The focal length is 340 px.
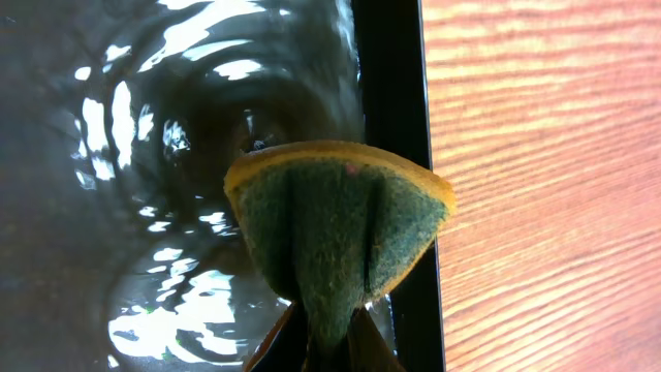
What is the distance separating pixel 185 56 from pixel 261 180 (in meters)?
0.070

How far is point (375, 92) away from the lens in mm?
133

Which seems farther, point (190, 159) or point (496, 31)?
point (496, 31)

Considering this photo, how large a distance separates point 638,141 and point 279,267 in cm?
25.2

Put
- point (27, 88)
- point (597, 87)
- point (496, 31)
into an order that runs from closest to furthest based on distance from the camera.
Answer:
point (27, 88)
point (496, 31)
point (597, 87)

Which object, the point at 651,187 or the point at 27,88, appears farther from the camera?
the point at 651,187

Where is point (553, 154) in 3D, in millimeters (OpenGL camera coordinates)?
(131, 17, -193)

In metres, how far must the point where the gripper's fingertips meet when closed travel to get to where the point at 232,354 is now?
0.089

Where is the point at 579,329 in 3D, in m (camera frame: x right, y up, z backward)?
(0.189, -0.108, -0.249)

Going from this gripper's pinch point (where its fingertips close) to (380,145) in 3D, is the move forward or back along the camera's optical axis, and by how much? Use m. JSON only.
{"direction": "forward", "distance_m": 0.043}

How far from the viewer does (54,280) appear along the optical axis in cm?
12.4

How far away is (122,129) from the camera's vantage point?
0.391 feet

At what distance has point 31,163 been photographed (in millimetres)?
113

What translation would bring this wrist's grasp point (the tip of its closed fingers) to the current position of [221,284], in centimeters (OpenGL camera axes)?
(-4.6, -0.9, -5.2)

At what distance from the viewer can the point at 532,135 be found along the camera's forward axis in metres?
0.185

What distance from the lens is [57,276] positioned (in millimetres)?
124

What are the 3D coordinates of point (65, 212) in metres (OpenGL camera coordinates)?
(-0.094, -0.010, -0.119)

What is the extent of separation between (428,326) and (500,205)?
8.3 cm

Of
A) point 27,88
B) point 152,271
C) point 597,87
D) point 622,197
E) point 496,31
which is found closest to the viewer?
point 27,88

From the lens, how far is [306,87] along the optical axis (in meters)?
0.135

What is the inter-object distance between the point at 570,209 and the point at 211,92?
22.0 cm

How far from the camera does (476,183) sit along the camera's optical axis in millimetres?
182

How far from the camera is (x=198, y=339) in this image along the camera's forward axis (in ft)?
0.492

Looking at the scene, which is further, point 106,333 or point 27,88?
point 106,333

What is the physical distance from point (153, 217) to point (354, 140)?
8.7cm

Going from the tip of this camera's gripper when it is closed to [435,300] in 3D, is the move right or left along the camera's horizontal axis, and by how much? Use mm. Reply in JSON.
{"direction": "right", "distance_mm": 47}

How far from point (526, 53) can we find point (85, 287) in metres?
0.226
